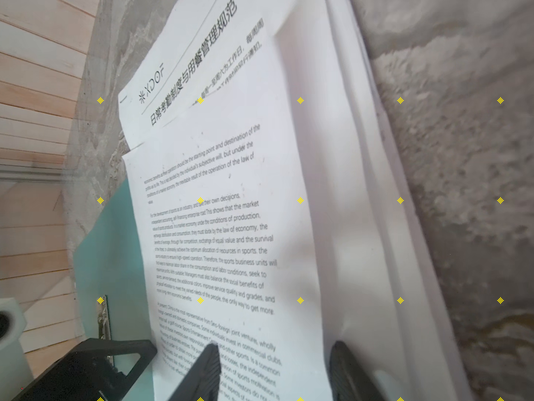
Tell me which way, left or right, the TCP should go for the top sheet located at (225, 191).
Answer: Left
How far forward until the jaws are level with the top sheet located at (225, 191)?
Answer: 69 mm
